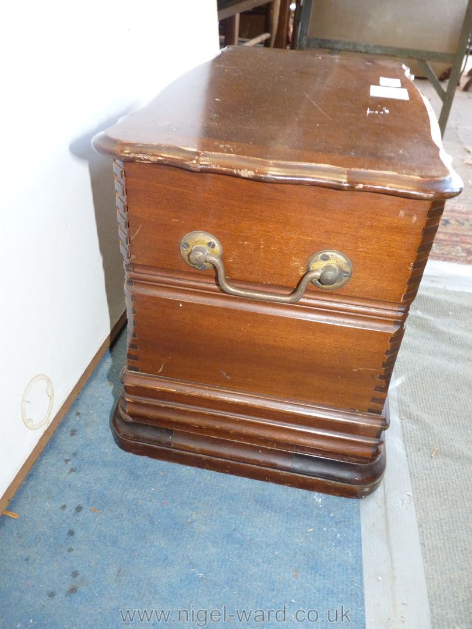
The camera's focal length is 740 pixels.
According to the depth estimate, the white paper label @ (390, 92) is 29.1 inches from the camera.
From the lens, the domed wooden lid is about 24.8 inches away.
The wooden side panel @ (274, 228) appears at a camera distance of 23.9 inches.
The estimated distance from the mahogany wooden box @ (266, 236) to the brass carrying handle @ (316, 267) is 1.9 inches.
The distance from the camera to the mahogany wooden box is 24.1 inches.
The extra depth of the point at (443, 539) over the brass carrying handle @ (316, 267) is 3.9 inches.
